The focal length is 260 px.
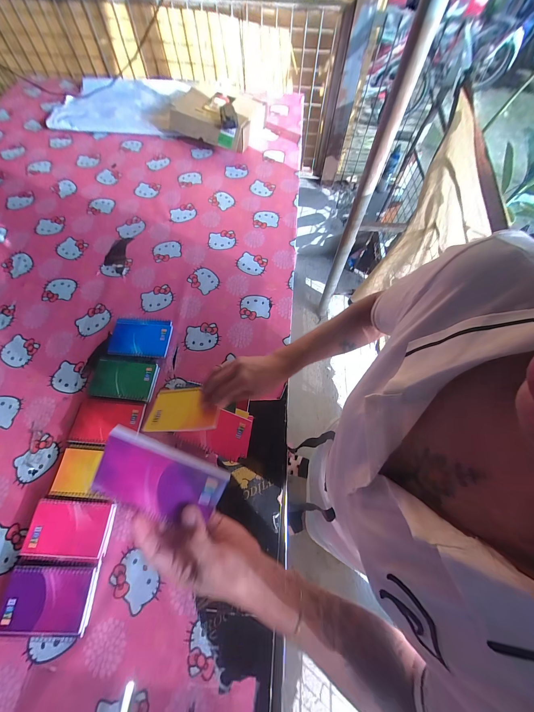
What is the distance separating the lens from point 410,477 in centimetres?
23.1

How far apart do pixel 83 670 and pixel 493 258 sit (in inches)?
29.36

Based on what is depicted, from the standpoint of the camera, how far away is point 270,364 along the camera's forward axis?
43.0 centimetres

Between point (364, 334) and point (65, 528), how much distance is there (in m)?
0.625

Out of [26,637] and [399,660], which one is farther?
[26,637]

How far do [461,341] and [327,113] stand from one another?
5.821 ft

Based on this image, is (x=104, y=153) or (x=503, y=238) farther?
(x=104, y=153)

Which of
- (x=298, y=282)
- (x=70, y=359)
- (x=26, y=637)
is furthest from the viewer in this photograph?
(x=298, y=282)

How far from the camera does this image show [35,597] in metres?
0.414

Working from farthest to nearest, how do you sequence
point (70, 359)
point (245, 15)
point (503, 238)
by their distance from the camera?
point (245, 15) → point (70, 359) → point (503, 238)

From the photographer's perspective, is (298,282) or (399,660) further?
(298,282)

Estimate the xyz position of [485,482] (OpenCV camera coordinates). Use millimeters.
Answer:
(144, 84, 171)

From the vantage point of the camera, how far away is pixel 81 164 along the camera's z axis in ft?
2.962

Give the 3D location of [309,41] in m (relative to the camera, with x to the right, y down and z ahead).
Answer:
(0.183, -1.351, 1.116)

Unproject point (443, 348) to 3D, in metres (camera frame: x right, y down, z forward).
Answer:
(0.141, -0.006, 0.207)

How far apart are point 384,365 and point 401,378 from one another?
46mm

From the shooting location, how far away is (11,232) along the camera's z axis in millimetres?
775

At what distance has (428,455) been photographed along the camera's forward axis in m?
0.215

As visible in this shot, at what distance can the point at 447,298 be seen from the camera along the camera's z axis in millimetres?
222

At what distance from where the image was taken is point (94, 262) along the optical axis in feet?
2.374

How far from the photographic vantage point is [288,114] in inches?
44.58

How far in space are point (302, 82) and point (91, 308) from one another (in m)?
1.407

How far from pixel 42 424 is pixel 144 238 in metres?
0.549
